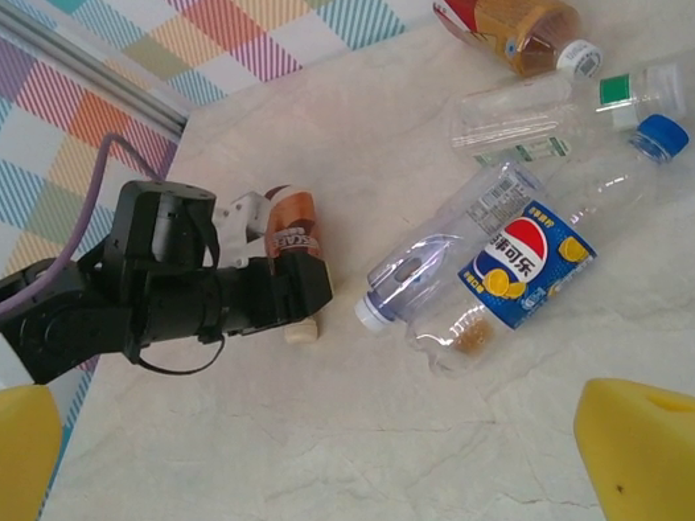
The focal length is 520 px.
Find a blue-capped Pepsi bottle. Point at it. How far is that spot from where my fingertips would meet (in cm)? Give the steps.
Where the fingertips would meet: at (315, 409), depth ≈ 9.3 cm
Blue-capped Pepsi bottle: at (459, 300), depth ≈ 39.7 cm
Forward = object depth - fingertip depth = 39.7 - 9.3 = 30.4 cm
Right of the fingertips ≈ 11.5 cm
Down from the fingertips ≈ 3.2 cm
Straight-line distance = √(forward² + right² + down²) = √(30.4² + 11.5² + 3.2²) = 32.7 cm
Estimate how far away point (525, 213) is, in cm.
36.4
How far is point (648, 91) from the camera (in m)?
0.36
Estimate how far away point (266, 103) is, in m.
0.78
